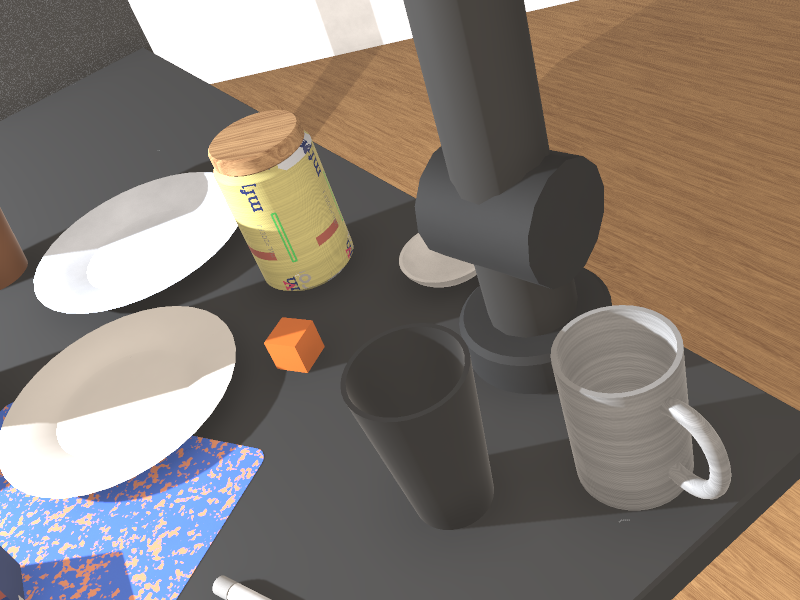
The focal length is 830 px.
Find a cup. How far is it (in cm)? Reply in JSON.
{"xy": [432, 437], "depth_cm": 42.7}
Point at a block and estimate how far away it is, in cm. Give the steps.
Location: (294, 344)
Opposite edges: (278, 368), (311, 320)
Span in pixels = √((311 - 278)² + (368 - 320)²) = 58 px
True span ≈ 4.6 cm
Distance from the camera = focal length × true span / span in pixels = 830 × 4.6 / 58 = 65.8 cm
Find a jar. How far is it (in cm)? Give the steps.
Location: (281, 199)
Opposite edges: (243, 118), (324, 282)
Span in pixels = √((324 - 243)² + (282 - 118)²) = 183 px
True span ≈ 15.0 cm
Distance from the camera = focal length × true span / span in pixels = 830 × 15.0 / 183 = 68.0 cm
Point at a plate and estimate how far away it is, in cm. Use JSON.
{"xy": [116, 402], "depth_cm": 66.3}
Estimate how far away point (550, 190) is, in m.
0.464
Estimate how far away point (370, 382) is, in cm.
47.1
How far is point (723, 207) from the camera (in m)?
1.962
